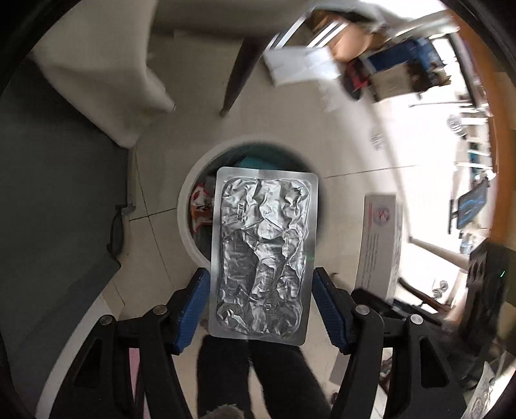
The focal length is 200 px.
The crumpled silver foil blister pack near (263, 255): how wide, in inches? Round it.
3
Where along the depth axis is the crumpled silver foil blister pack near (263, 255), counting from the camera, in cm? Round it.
13
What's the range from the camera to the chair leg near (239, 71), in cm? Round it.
23
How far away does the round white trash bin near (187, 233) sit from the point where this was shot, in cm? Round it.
28
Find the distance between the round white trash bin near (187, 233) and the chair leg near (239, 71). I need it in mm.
250
